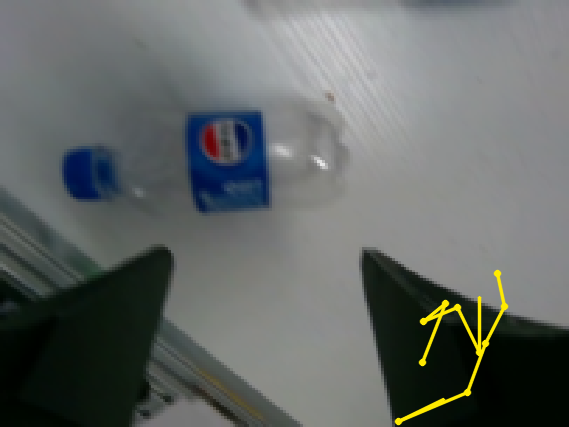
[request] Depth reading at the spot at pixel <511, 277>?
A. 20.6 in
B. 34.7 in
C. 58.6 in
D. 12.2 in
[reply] D
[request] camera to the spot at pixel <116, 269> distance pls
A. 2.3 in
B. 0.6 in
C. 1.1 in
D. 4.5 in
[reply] D
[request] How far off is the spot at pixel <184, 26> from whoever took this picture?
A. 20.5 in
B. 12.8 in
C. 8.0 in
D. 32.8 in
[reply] C
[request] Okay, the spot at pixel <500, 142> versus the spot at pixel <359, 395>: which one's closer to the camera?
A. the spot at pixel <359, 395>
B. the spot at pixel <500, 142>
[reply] B
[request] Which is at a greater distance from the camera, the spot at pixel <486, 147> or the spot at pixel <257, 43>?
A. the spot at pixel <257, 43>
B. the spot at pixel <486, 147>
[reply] B
